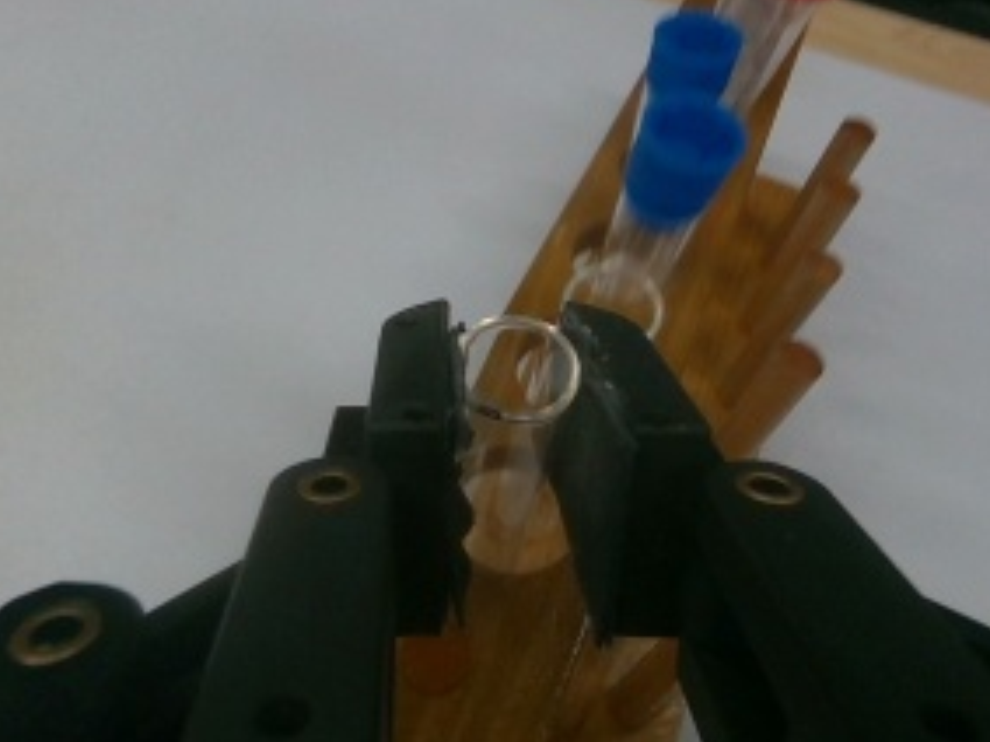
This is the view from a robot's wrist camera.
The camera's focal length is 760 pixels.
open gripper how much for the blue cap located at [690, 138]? 0.6 inches
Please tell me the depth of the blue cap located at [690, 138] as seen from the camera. 5.0 inches
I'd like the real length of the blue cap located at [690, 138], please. 0.9 inches
